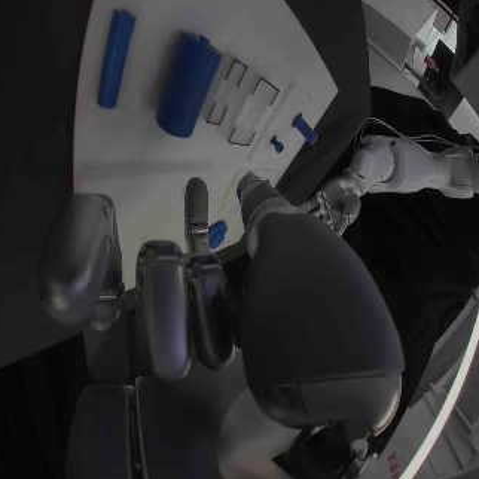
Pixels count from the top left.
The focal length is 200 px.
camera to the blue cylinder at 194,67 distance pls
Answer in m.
Roughly 0.116 m from the viewpoint.
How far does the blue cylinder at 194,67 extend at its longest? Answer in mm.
It's 61 mm long.
